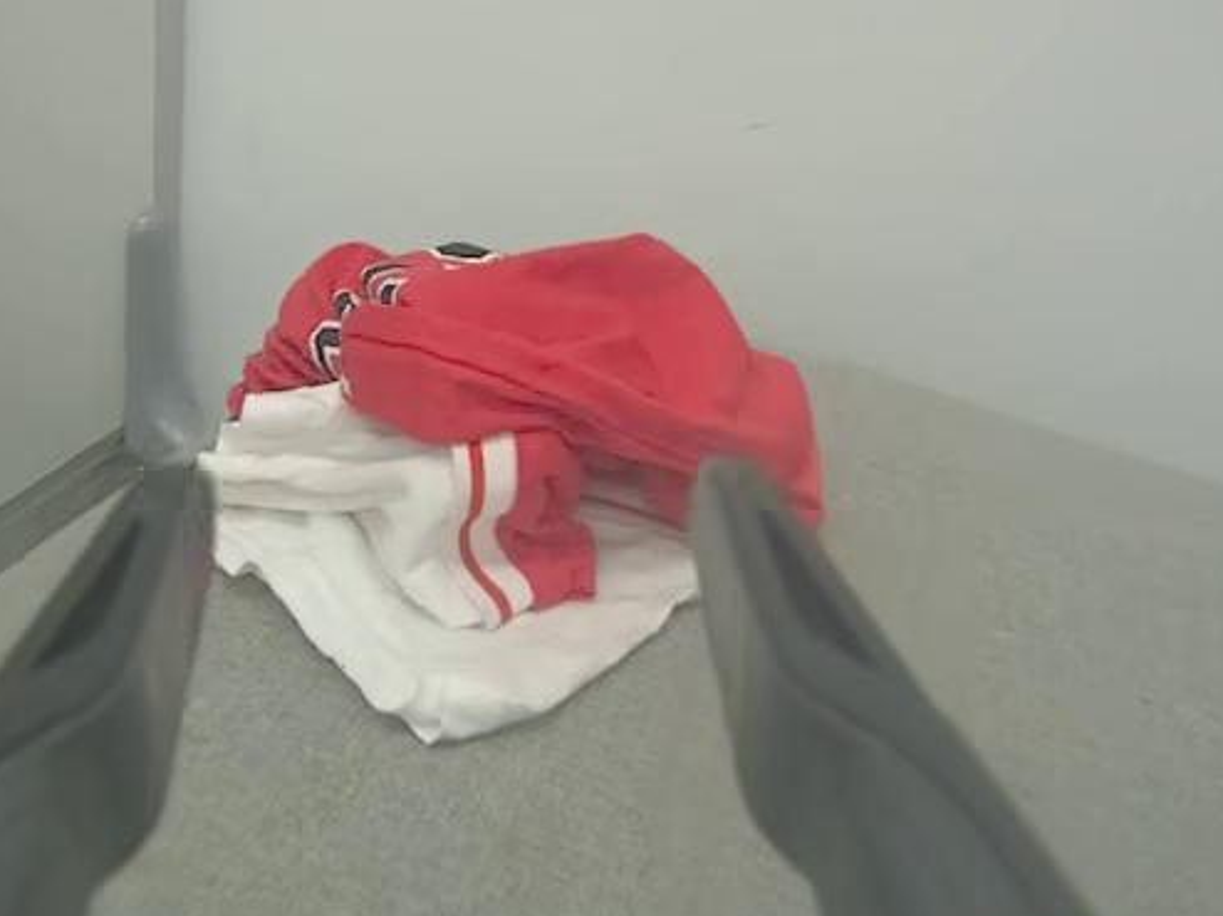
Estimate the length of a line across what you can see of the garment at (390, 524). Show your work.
Physical size ≈ 13.2 cm
Edges: (236, 419), (602, 669)
Size in pixels = √((602 - 236)² + (669 - 419)²) = 443 px
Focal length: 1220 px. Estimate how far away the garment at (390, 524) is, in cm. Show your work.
Depth = focal length × physical size / size in pixels = 1220 × 13.2 / 443 = 36.4 cm
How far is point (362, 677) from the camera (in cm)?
31.0
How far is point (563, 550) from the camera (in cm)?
35.3
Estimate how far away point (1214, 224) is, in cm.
59.5
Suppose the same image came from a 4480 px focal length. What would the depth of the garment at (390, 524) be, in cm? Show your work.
Depth = focal length × physical size / size in pixels = 4480 × 13.2 / 443 = 133.5 cm
